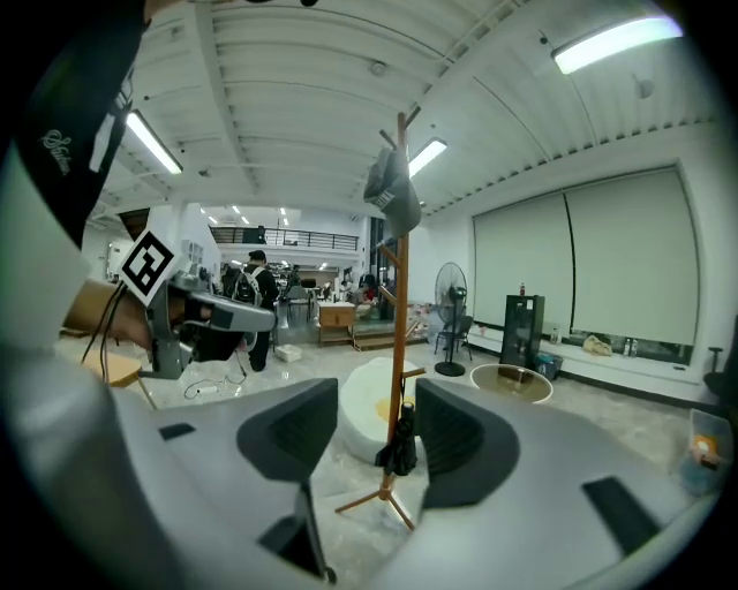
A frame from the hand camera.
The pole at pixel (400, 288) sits 0.5 meters from the camera.
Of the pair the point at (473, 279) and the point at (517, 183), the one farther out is the point at (473, 279).
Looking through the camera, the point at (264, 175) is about 2.2 meters away.
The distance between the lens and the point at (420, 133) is 1.5 meters.
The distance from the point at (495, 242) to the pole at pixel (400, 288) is 3.2 meters.
